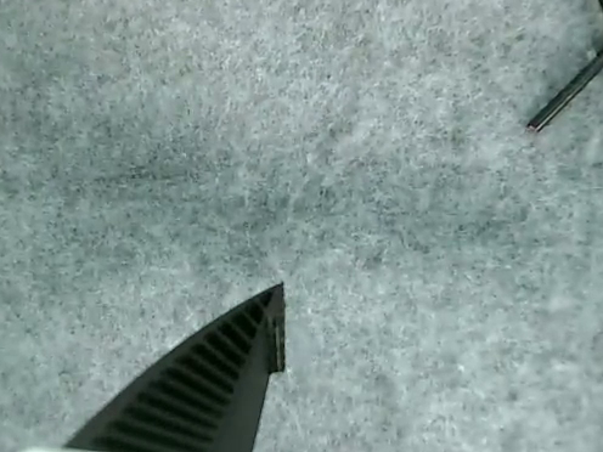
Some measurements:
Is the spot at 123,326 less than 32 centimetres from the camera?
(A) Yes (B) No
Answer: (A)
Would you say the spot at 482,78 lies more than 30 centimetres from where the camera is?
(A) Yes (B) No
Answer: (B)
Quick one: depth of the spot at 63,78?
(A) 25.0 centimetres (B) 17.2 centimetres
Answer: (B)
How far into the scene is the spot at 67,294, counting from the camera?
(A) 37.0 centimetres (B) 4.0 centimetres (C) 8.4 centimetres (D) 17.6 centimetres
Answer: (D)
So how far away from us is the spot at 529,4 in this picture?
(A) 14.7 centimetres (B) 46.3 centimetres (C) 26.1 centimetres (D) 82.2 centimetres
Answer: (A)
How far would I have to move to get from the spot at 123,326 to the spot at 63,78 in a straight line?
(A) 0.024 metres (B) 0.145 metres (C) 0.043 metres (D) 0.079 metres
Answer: (D)
